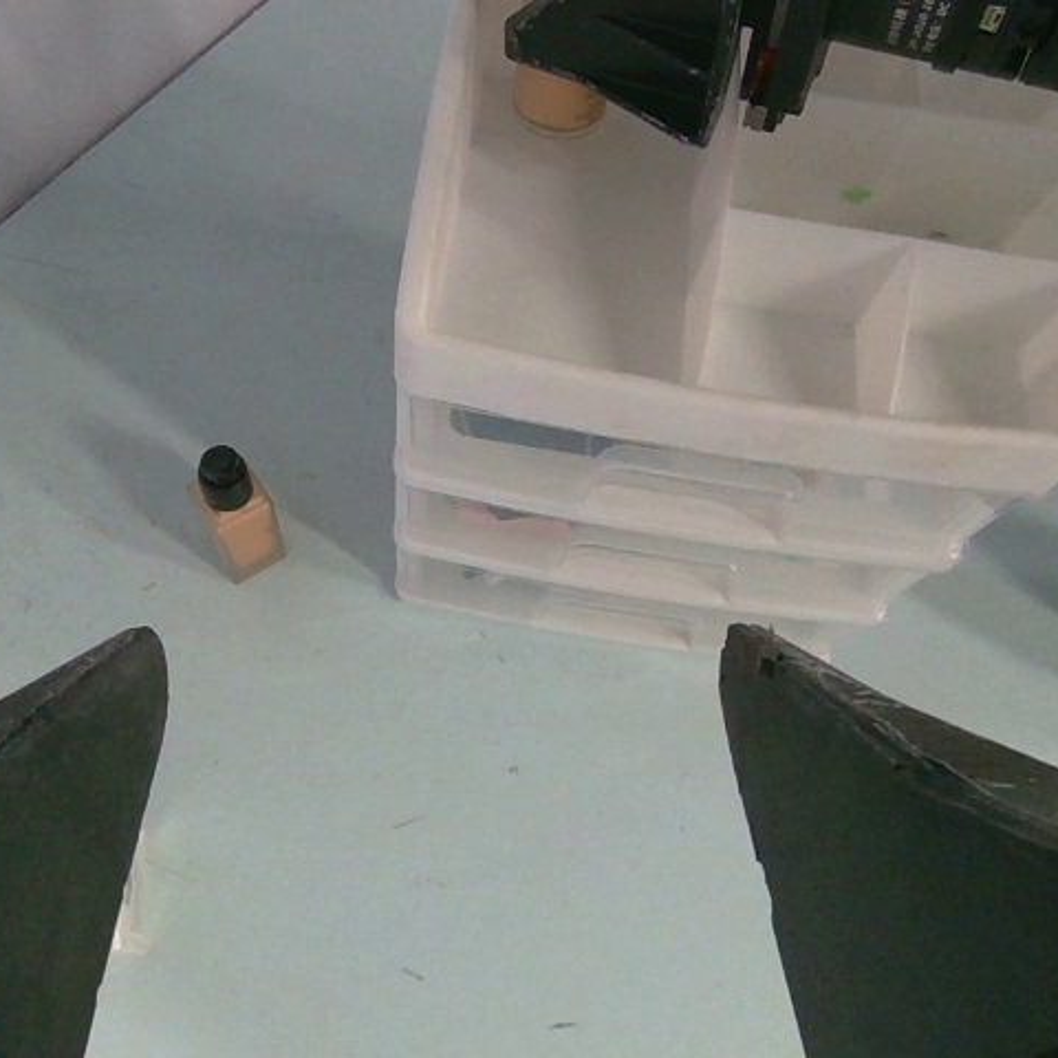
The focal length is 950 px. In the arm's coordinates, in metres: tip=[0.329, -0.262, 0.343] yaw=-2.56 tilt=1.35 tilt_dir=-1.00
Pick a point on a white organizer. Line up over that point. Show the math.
White organizer: at (761, 342)
Going straight down, the gripper lands at: (419, 891)
Error right in the image ~ 0.119 m
Error up in the image ~ 0.160 m
Image right, in the arm's axes = (cos(yaw), sin(yaw)) = (cos(-2.56), sin(-2.56)) = (-0.836, -0.549)
Image up, in the arm's axes = (-sin(yaw), cos(yaw)) = (0.549, -0.836)
Move = error right * image right + error up * image up = 0.119 * (-0.836, -0.549) + 0.160 * (0.549, -0.836) = (-0.012, -0.199) m
Goal = tip + move = (0.329, -0.262) + (-0.012, -0.199) = (0.317, -0.461) m
Distance to move = sqrt((-0.012)**2 + (-0.199)**2) = 0.199 m
Lined up before the move (within 0.02 m)? 0.199 >= 0.02, so no
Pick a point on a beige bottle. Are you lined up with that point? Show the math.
Beige bottle: at (230, 494)
Going straight down, the gripper lands at: (419, 891)
Error right in the image ~ -0.090 m
Error up in the image ~ 0.164 m
Image right, in the arm's axes = (cos(yaw), sin(yaw)) = (cos(-2.56), sin(-2.56)) = (-0.836, -0.549)
Image up, in the arm's axes = (-sin(yaw), cos(yaw)) = (0.549, -0.836)
Move = error right * image right + error up * image up = -0.090 * (-0.836, -0.549) + 0.164 * (0.549, -0.836) = (0.165, -0.088) m
Goal = tip + move = (0.329, -0.262) + (0.165, -0.088) = (0.494, -0.350) m
Distance to move = sqrt(0.165**2 + (-0.088)**2) = 0.187 m
Lined up (within 0.02 m)? 0.187 >= 0.02, so no
